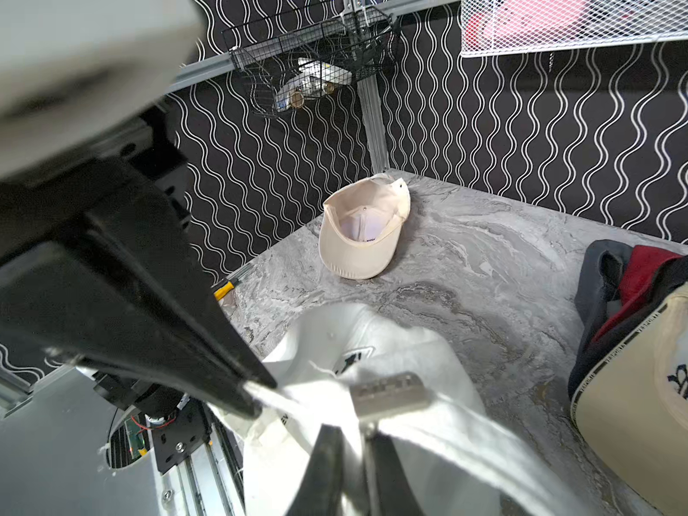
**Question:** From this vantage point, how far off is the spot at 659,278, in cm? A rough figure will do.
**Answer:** Approximately 29 cm.

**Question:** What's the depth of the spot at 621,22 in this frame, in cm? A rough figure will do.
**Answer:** Approximately 32 cm.

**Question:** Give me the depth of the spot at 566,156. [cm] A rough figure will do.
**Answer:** Approximately 56 cm.

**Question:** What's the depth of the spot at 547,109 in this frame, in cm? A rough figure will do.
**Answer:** Approximately 55 cm.

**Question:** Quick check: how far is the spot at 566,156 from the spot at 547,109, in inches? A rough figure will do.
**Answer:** Approximately 4 in.

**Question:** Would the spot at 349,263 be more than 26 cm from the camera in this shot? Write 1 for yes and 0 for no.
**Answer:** 1

